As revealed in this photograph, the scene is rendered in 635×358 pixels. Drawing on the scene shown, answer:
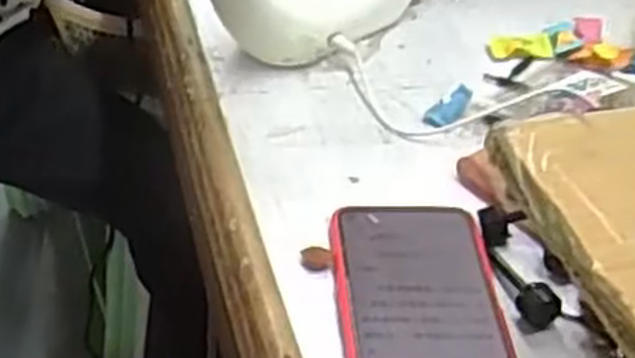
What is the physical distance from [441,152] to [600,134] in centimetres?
19.7

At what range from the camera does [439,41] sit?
2.254 ft

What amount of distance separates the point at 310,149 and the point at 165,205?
40.5 centimetres

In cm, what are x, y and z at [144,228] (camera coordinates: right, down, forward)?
(-18.1, 5.1, 100.2)

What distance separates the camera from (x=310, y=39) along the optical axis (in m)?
0.630

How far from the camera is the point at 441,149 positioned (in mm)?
598

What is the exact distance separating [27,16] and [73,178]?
0.553 ft

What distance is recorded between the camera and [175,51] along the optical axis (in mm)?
662

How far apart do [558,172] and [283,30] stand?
0.289 meters

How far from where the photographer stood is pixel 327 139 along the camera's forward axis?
1.972 feet

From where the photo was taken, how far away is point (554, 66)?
660 mm

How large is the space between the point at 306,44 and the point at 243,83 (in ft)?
0.157

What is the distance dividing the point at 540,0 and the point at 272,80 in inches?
8.32

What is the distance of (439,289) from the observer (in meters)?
0.496

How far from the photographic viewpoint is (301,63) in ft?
2.130

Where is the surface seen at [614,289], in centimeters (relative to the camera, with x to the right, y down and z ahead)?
(9.5, 3.6, 33.5)

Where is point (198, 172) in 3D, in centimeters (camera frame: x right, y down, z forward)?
(-7.2, -0.4, 57.8)

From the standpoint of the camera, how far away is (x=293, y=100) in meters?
0.628
